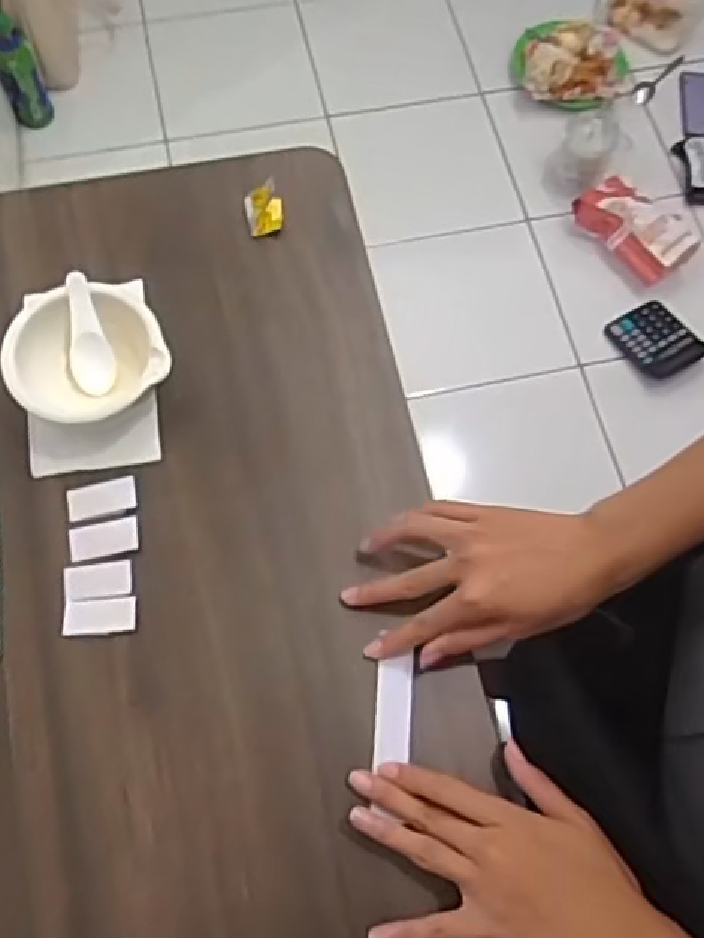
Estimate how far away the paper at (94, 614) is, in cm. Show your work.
Endpoints: (62, 620), (136, 614)
Actual span ≈ 4.6 cm
Span in the image = √((136 − 62)² + (620 − 614)²) = 74 px
Focal length ≈ 870 px
Distance = focal length × actual span / span in the image = 870 × 4.6 / 74 = 54.1 cm
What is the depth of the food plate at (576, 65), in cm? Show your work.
Endpoints: (509, 66), (629, 67)
Actual span ≈ 23.8 cm
Span in the image = √((629 − 509)² + (67 − 66)²) = 120 px
Distance = focal length × actual span / span in the image = 870 × 23.8 / 120 = 172.6 cm
